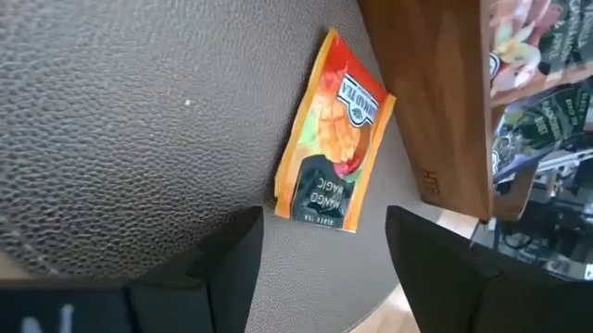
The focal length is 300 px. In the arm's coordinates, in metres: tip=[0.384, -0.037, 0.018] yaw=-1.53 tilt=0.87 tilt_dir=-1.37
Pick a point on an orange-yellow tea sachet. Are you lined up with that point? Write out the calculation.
Orange-yellow tea sachet: at (346, 104)
Where the gripper would land, going straight down: (299, 212)
Offset right in the picture: about 0.024 m
Offset up in the picture: about 0.041 m
Picture right, in the arm's axes = (cos(yaw), sin(yaw)) = (cos(-1.53), sin(-1.53)) = (0.041, -0.999)
Picture up, in the arm's axes = (-sin(yaw), cos(yaw)) = (0.999, 0.041)
Move = offset right * picture right + offset up * picture up = 0.024 * (0.041, -0.999) + 0.041 * (0.999, 0.041) = (0.042, -0.022) m
New position = tip + move = (0.384, -0.037) + (0.042, -0.022) = (0.426, -0.059) m
Length of the move = sqrt(0.042^2 + (-0.022)^2) = 0.047 m
Lined up (within 0.02 m)? 0.047 >= 0.02, so no
